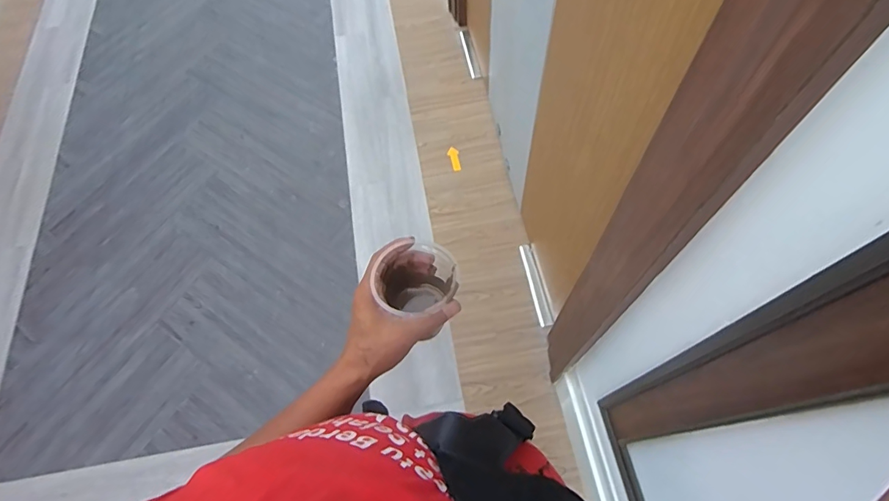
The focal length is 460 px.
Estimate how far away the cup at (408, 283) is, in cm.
50.9
